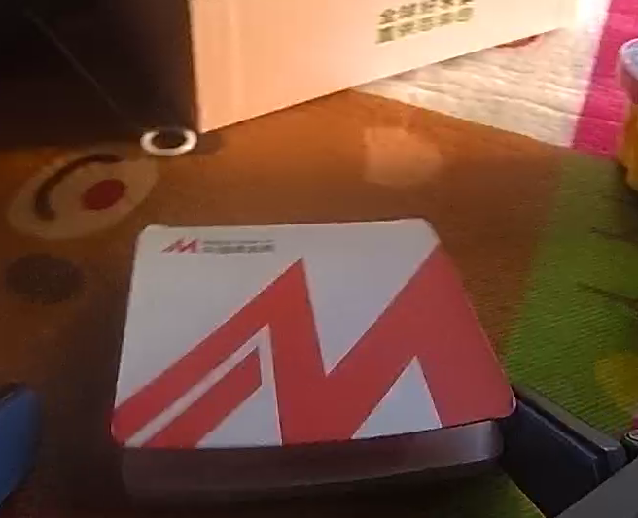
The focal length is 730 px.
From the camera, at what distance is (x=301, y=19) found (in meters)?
0.244

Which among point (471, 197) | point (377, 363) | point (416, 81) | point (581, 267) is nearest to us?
point (377, 363)

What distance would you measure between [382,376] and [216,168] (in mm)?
121

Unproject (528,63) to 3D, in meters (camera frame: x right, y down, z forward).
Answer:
(0.092, -0.083, 0.300)

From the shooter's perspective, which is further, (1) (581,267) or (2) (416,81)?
(2) (416,81)

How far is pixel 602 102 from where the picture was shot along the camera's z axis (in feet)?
0.912

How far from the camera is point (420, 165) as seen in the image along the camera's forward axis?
9.40 inches

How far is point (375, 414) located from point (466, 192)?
11.8cm

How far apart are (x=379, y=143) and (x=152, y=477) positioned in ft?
0.498

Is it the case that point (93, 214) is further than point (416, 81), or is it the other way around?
point (416, 81)

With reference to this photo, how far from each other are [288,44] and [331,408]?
0.514 ft

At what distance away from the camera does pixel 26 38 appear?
0.865 ft

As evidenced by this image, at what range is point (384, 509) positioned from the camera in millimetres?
145

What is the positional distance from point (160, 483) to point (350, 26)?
0.602ft

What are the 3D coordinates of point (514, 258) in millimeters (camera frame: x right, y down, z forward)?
(57, 0, 206)

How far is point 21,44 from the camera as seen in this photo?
0.866ft

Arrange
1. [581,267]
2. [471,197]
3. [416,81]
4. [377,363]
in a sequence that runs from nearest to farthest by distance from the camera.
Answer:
[377,363], [581,267], [471,197], [416,81]

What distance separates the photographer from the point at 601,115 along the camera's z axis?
0.269 metres

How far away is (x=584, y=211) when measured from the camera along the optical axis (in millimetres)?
223

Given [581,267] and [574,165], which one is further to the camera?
[574,165]

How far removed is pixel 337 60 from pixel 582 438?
188 millimetres

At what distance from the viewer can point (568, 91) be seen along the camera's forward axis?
11.15 inches

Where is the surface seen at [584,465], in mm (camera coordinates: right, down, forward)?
(41, 32, 104)
